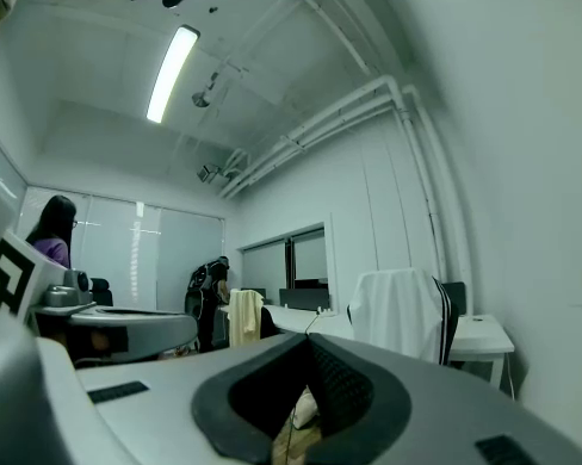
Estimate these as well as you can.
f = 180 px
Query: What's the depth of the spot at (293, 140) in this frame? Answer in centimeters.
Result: 211.8 centimeters
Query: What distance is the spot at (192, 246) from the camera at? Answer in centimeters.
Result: 297.6 centimeters
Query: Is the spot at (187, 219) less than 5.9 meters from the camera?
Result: yes
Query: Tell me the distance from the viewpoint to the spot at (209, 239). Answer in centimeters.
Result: 318.6 centimeters
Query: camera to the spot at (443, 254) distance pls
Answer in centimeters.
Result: 106.9 centimeters
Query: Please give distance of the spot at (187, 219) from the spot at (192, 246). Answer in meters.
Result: 0.469 meters
